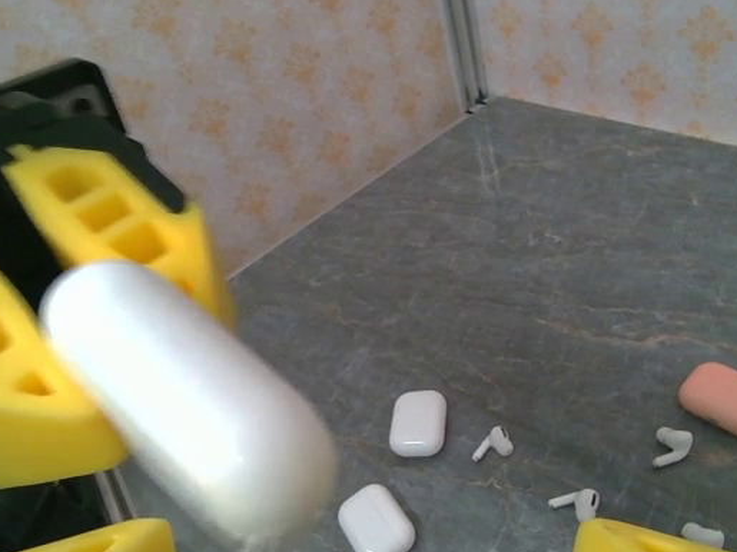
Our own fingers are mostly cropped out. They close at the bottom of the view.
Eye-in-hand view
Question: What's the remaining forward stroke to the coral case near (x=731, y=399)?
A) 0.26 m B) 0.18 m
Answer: A)

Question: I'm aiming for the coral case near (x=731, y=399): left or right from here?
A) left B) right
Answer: B)

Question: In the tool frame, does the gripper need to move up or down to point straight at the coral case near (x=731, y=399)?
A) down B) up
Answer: A)

